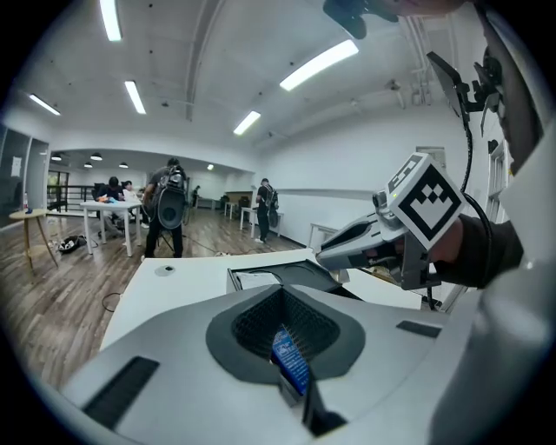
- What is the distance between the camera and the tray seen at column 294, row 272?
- 1.1 feet
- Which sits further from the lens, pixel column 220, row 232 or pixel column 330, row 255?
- Pixel column 220, row 232
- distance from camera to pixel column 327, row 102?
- 6.7 feet
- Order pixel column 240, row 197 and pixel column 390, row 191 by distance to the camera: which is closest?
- Pixel column 390, row 191
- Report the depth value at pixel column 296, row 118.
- 9.0 feet
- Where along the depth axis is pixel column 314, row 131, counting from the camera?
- 9.2 feet
